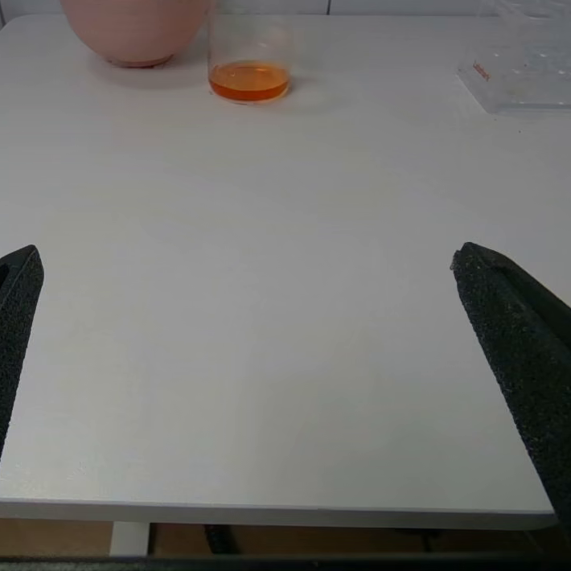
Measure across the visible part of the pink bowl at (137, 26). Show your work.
Physical size ≈ 11.8 cm
Edges: (72, 29), (199, 29)
Apparent size = 199 − 72 = 127 px
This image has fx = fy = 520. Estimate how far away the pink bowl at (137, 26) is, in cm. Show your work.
Depth = focal length × physical size / apparent size = 520 × 11.8 / 127 = 48.3 cm
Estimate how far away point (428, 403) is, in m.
0.239
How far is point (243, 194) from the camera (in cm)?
35.8
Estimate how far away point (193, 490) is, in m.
0.212
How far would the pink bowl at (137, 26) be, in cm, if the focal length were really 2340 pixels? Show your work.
Depth = focal length × physical size / apparent size = 2340 × 11.8 / 127 = 217.4 cm
